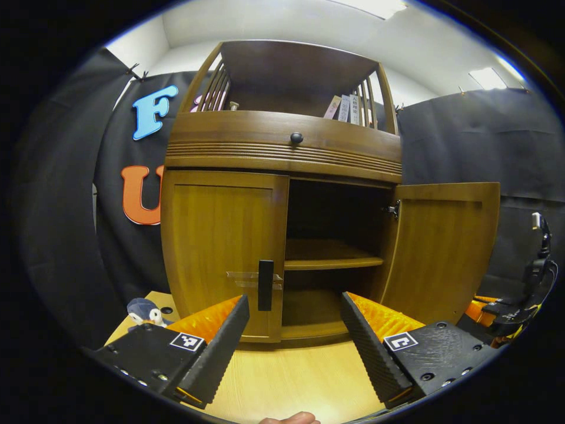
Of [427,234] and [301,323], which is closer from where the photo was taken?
[427,234]

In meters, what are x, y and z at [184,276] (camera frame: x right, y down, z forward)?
(-0.224, 0.161, 0.360)

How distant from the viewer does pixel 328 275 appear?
0.75m

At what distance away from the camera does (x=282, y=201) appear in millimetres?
367

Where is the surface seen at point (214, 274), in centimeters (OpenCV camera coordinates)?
(-14.9, 15.0, 36.9)

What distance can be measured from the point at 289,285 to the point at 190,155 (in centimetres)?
66.2

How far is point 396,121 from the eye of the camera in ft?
1.28

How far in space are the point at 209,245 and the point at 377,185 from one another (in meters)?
0.39

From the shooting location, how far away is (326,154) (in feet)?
1.19

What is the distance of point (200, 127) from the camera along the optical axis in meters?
0.33

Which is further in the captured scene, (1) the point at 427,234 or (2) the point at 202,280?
(2) the point at 202,280

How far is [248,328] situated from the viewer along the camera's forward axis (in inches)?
15.53

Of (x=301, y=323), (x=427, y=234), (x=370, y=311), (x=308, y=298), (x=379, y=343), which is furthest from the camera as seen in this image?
(x=308, y=298)

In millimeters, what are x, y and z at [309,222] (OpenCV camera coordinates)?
(101, 47, 704)

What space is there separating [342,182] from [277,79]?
1.989ft

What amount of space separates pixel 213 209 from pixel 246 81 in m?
0.66

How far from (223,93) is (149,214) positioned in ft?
2.12

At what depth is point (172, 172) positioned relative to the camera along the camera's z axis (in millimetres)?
327

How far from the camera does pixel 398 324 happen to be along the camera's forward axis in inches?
3.02

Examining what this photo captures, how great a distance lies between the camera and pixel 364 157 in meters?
0.37

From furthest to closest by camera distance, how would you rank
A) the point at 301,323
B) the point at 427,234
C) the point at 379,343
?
the point at 301,323 → the point at 427,234 → the point at 379,343

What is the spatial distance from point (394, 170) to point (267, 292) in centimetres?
41.8
